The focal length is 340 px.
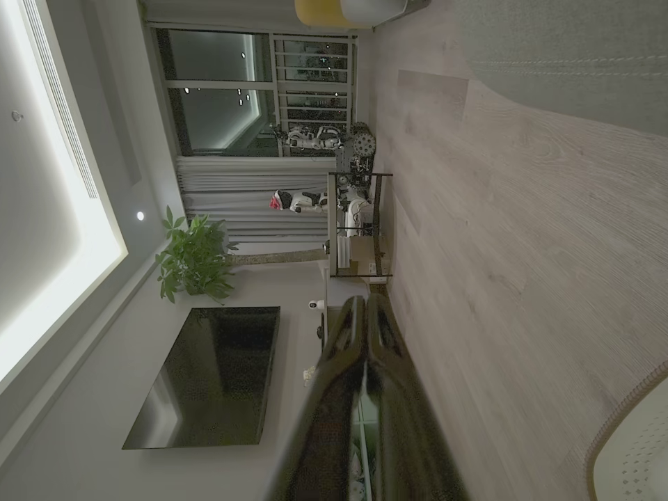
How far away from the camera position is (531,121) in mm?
779

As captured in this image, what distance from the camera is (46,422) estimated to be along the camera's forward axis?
90.65 inches

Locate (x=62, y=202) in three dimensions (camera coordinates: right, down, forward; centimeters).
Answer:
(-223.8, -39.5, 303.8)

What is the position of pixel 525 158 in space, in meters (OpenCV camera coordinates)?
(0.466, -0.222, 0.808)

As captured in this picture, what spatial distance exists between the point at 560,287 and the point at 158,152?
409.0cm

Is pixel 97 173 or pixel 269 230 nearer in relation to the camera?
pixel 97 173

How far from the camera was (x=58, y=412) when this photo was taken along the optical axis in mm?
2366

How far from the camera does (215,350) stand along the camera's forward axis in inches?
99.87

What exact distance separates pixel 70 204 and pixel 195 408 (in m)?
2.183

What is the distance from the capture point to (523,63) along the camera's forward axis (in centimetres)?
34.4

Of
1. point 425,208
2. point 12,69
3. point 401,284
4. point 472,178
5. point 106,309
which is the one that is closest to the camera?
point 472,178

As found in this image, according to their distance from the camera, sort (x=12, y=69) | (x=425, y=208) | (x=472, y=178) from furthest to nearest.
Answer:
(x=12, y=69)
(x=425, y=208)
(x=472, y=178)

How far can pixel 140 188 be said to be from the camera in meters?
3.898

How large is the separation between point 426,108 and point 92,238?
3184 millimetres

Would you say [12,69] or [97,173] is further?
[97,173]

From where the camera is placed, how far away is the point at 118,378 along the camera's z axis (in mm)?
2568

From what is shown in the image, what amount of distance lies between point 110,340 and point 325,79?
3108mm

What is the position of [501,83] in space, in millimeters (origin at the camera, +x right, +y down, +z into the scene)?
(203, -203, 405)

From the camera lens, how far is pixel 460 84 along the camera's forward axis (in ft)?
3.912

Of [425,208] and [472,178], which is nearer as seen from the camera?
[472,178]

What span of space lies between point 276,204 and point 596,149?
3.275m

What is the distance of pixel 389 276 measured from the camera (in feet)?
8.389

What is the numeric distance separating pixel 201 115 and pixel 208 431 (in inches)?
127.57
